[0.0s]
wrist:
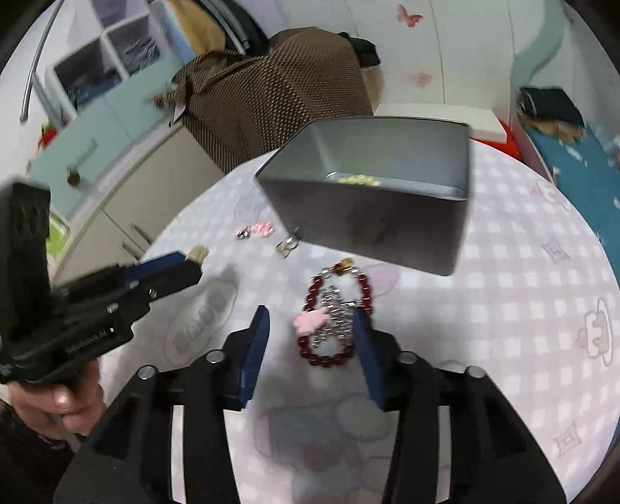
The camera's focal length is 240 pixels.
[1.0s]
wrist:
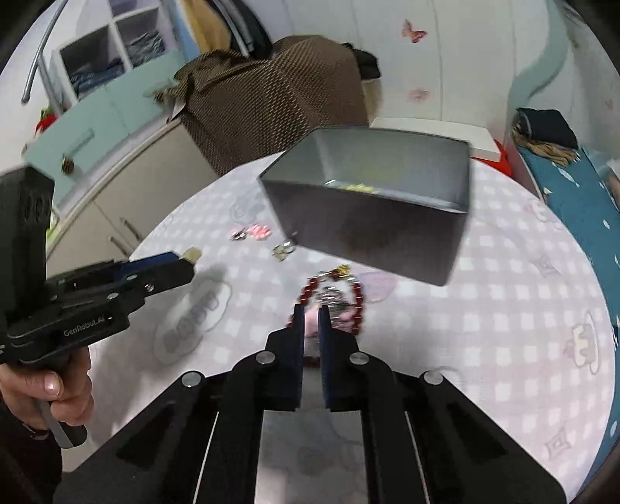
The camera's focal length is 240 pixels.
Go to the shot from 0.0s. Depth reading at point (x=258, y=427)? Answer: 12.1 centimetres from the camera.
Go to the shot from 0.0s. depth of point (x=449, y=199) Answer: That's 9.6 centimetres.
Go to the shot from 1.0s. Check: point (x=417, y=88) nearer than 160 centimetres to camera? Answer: Yep
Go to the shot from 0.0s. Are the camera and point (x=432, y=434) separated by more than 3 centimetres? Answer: Yep
